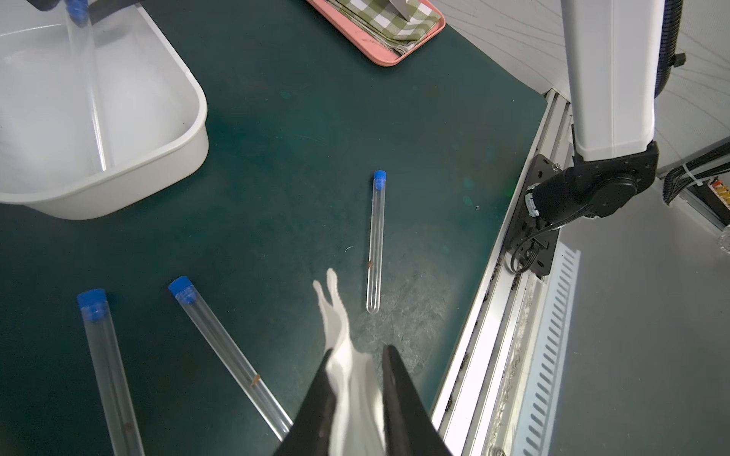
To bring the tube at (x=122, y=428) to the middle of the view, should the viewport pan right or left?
Left.
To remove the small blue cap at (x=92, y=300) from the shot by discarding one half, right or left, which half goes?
Left.
